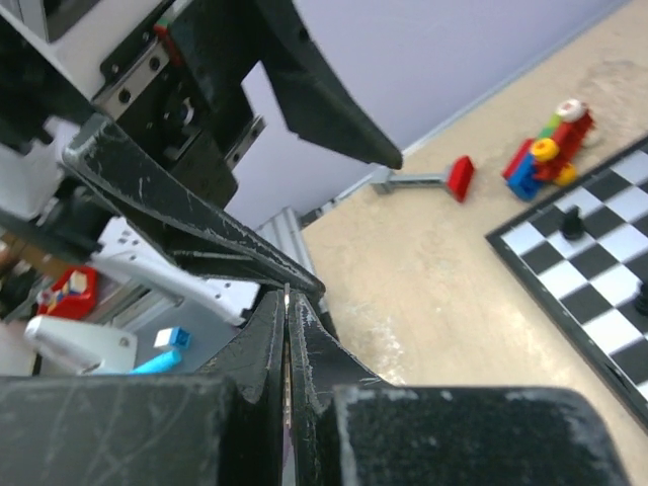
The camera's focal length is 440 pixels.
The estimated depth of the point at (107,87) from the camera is 17.3 centimeters.
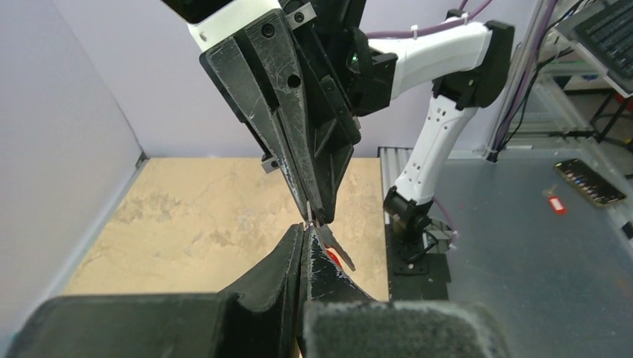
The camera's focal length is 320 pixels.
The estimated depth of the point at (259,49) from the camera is 18.5 centimeters.
